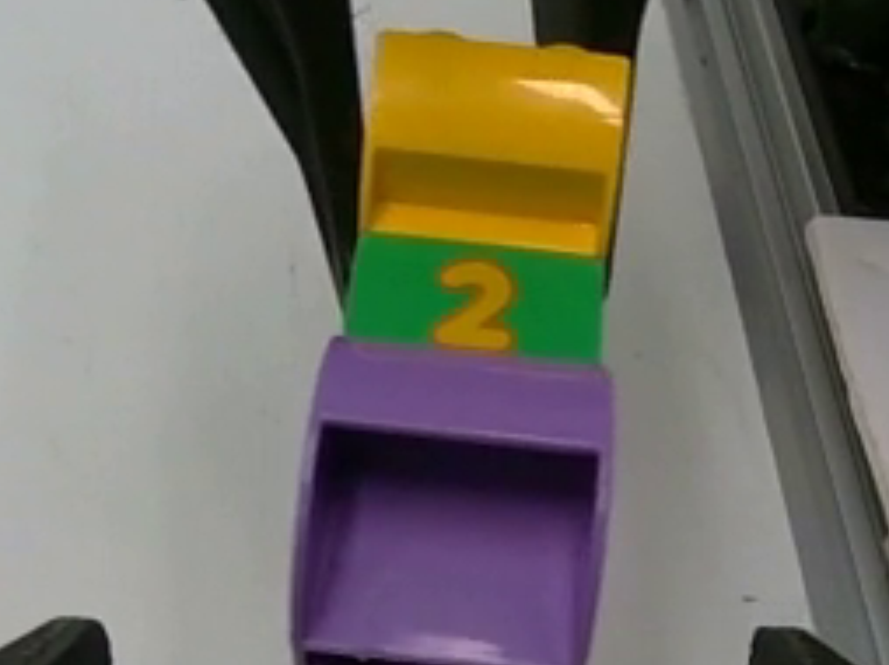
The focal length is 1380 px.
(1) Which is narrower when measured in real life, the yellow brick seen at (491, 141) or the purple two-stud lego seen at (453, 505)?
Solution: The yellow brick.
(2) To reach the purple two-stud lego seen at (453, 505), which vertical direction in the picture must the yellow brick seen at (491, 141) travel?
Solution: Down.
